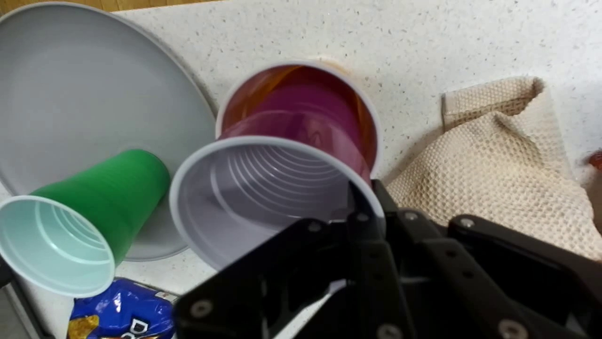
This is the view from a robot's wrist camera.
**Question:** Estimate depth: the bag @ 122,306. Use metres.
**Answer:** 0.405 meters

**Question:** The spot at pixel 310,27 and the purple cup @ 275,188: which of them is farther from the lens?
**Answer:** the spot at pixel 310,27

**Question:** Give me the range from the camera to the rumpled beige cloth @ 498,174. Use metres.
**Answer:** 0.264 meters

